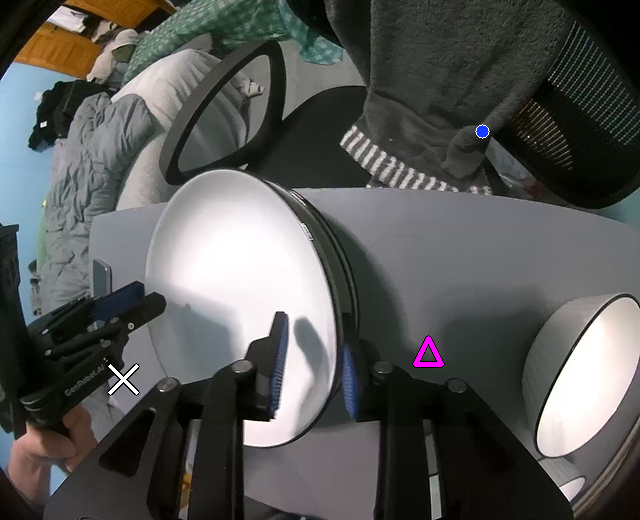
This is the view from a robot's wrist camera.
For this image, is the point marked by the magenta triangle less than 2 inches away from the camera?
No.
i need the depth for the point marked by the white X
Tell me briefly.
I'd say 11.1 inches.
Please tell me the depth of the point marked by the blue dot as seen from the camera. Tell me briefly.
The camera is 8.3 inches from the point marked by the blue dot.
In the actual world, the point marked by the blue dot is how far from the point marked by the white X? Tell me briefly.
I'd say 24.6 inches.
